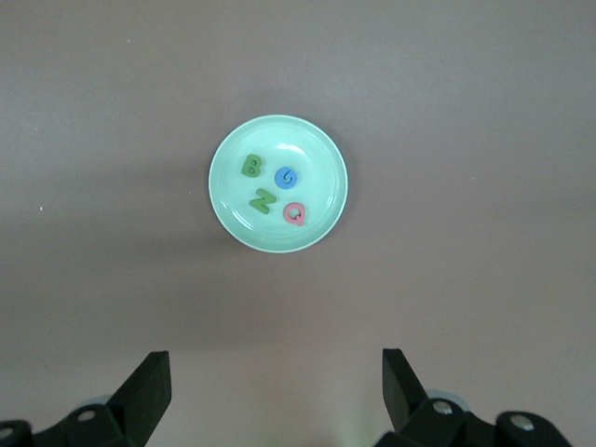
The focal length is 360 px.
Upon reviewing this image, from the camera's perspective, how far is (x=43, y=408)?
63.1 centimetres

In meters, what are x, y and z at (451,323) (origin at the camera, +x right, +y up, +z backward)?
(0.253, -0.165, -0.600)

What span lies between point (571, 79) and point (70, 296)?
2.700 ft

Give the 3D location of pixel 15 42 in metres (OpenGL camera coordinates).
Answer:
(-0.382, 0.245, -0.481)

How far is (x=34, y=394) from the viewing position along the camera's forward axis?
62.3 cm

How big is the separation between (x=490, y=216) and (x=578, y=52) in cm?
25.1

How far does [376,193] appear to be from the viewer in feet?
1.78

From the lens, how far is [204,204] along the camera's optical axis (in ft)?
1.78

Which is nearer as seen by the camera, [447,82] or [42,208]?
[447,82]

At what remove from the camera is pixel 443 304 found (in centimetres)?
59.1

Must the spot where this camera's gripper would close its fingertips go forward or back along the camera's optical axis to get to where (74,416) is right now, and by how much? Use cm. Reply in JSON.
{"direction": "back", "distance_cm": 6.2}

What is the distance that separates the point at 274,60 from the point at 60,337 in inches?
22.13

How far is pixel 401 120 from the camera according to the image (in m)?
0.52

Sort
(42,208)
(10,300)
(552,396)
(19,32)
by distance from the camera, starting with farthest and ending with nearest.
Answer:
(552,396) → (10,300) → (42,208) → (19,32)

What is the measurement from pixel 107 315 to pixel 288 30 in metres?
0.52

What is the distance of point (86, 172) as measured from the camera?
0.53 m

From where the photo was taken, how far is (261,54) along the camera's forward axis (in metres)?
0.49

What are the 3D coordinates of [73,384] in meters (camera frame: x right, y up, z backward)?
(-0.394, -0.276, -0.619)

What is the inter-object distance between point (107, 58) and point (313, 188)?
1.101 ft

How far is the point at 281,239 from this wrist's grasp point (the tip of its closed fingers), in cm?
38.4

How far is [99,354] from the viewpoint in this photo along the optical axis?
605 mm

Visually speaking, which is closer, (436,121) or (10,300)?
(436,121)

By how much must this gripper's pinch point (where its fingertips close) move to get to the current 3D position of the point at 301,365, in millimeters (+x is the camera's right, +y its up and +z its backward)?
(13, -181, -452)

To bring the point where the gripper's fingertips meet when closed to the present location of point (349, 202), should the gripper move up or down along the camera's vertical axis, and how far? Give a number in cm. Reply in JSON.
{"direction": "up", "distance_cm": 9.4}

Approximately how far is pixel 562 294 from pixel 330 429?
464 millimetres

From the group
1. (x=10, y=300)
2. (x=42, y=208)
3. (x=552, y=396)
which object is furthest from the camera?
(x=552, y=396)

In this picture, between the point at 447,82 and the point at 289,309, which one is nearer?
the point at 447,82
